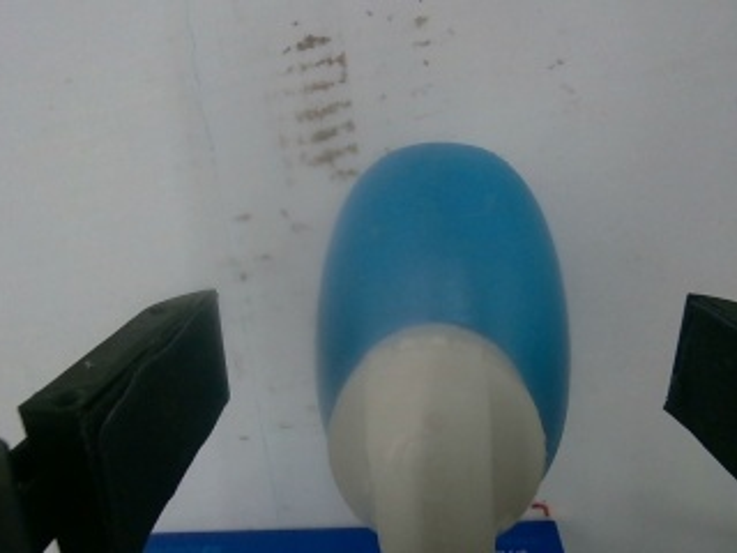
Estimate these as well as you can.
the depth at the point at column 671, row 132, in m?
0.228 meters

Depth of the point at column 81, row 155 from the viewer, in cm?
28.0 centimeters

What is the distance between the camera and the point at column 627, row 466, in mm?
258 millimeters

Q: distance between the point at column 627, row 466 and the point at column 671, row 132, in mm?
172 millimeters

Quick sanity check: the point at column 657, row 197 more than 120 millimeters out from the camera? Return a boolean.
true

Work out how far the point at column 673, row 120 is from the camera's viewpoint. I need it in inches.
8.9 inches

